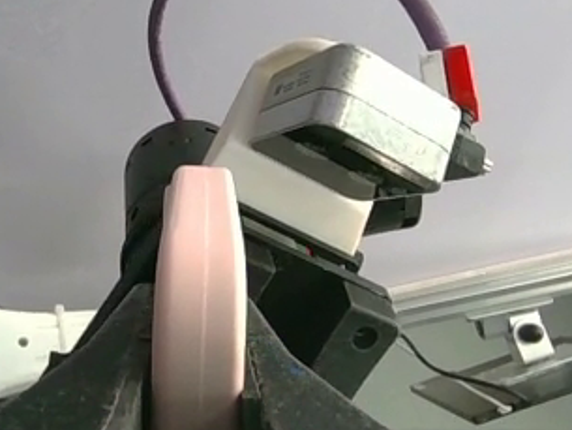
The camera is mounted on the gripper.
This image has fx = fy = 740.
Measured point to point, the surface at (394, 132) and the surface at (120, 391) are 12 cm apart.
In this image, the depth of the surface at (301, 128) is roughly 19 cm.
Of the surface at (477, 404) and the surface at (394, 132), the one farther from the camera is the surface at (477, 404).
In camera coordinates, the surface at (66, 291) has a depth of 83 cm.
